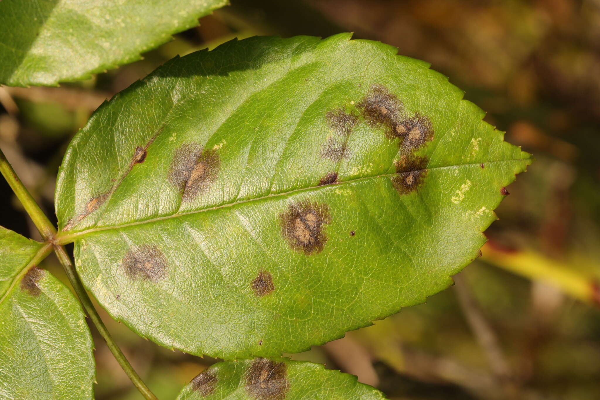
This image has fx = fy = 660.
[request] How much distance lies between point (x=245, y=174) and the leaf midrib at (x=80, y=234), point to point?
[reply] 1.9 cm
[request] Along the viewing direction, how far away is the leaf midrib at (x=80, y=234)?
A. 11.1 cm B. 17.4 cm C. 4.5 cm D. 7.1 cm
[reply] D. 7.1 cm
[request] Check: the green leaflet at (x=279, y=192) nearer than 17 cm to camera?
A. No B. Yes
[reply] B. Yes
